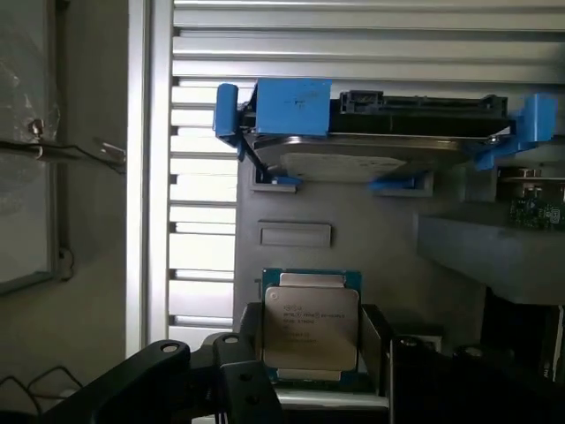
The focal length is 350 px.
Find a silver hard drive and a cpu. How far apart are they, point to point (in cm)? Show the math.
Silver hard drive: pixel (380, 150), depth ≈ 14.0 cm
Cpu: pixel (311, 328), depth ≈ 14.0 cm
Gap in the image plane ≈ 7.7 cm
Depth gap = 14.0 − 14.0 = 0.0 cm
Straight-line distance = √(gap in the image plane² + depth gap²) = √(7.7² + 0.0²) = 7.7 cm
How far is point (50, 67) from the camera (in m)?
1.025
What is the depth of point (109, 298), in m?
1.149
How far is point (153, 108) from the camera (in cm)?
29.1
